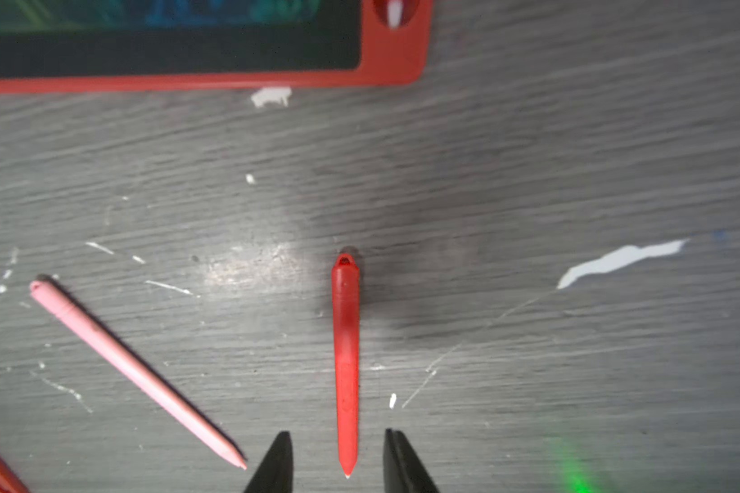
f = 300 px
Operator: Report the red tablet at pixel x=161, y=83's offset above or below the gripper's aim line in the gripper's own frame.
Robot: 93mm up.
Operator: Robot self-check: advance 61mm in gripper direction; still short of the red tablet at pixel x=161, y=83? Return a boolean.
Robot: False
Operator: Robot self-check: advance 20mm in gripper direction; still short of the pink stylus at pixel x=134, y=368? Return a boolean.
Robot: True
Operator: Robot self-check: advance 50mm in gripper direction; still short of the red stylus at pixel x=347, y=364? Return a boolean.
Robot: False
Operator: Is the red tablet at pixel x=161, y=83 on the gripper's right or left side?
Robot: Left.
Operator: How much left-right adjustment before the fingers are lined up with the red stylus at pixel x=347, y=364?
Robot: 2mm to the left.
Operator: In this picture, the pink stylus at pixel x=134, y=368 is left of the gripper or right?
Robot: Left.
